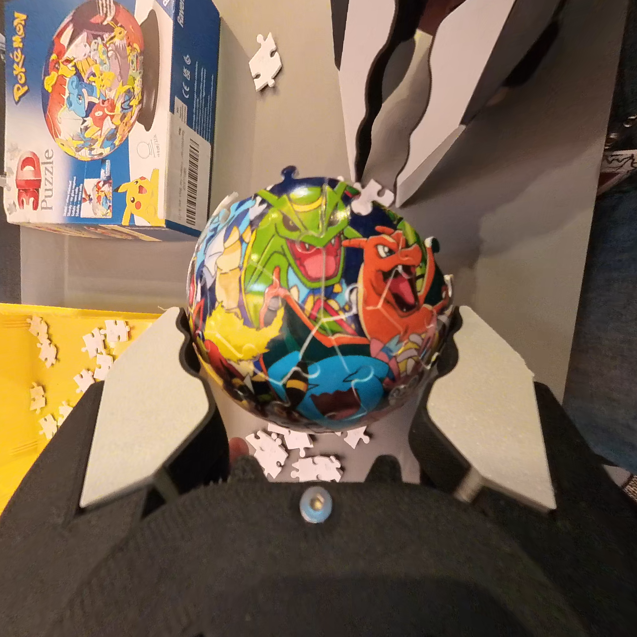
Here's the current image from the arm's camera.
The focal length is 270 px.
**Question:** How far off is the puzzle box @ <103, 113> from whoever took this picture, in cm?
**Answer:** Depth: 21.4cm.

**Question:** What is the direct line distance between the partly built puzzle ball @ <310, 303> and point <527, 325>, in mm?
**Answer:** I'd say 169mm.

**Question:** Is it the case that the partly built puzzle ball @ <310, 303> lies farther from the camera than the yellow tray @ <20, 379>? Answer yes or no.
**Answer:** No

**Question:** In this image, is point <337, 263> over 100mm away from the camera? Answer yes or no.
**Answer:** No

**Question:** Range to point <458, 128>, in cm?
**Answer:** 13.1cm from the camera.

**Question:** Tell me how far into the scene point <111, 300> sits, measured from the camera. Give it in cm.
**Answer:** Around 29.5cm.

